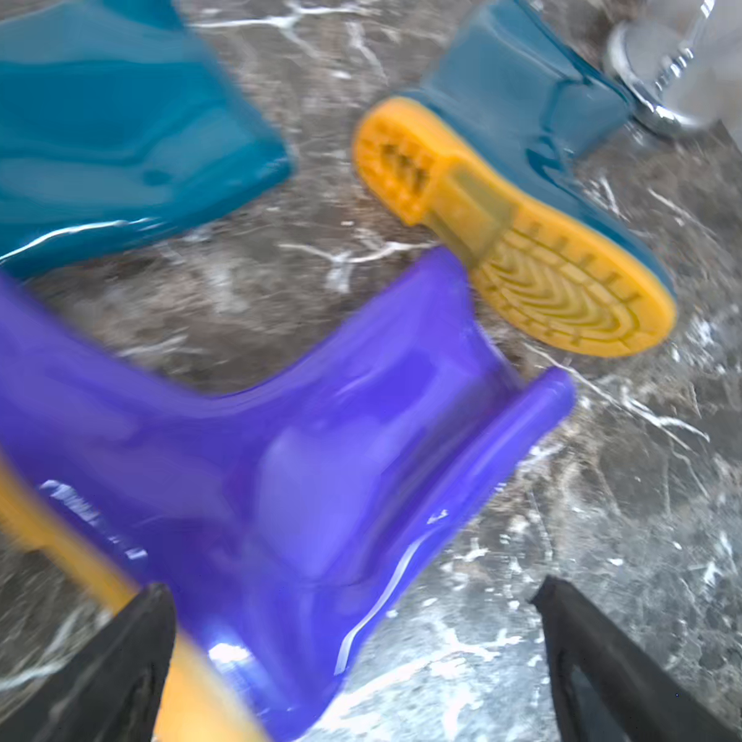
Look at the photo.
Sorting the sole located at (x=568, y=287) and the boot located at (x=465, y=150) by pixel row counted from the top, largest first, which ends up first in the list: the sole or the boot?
the sole
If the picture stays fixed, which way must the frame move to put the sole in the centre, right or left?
right
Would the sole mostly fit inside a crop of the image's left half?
no
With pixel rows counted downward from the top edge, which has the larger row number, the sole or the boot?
the sole
